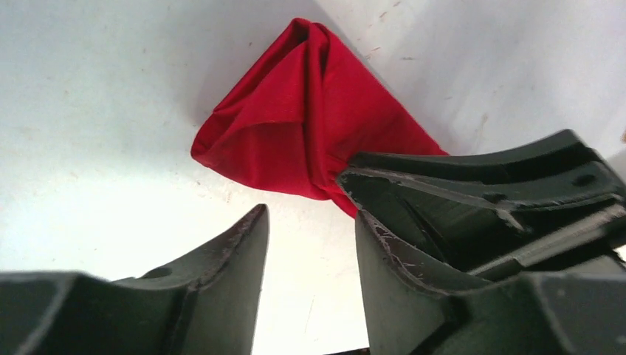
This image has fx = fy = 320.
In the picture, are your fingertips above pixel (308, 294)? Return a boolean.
true
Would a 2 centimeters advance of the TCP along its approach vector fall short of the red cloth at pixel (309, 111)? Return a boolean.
true
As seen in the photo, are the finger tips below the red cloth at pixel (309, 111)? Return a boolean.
true
